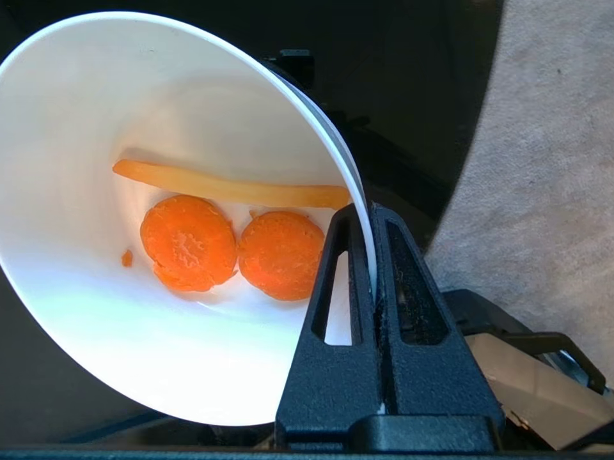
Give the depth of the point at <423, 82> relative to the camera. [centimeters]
The estimated depth of the point at <423, 82> from the camera is 25.8 cm.

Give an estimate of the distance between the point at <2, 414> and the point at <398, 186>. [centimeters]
The real-world distance between the point at <2, 414> and the point at <398, 186> is approximately 35.3 cm.

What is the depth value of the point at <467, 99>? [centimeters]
In camera coordinates, the point at <467, 99> has a depth of 26.0 cm.

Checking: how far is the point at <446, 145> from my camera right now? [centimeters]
From the lens, the point at <446, 145> is about 27.1 cm away.

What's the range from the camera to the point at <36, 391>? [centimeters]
Relative to the camera, the point at <36, 391> sits at a depth of 32.9 cm.

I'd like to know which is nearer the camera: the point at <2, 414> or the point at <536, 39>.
In the depth comparison of the point at <2, 414> and the point at <536, 39>, the closer one is the point at <2, 414>.

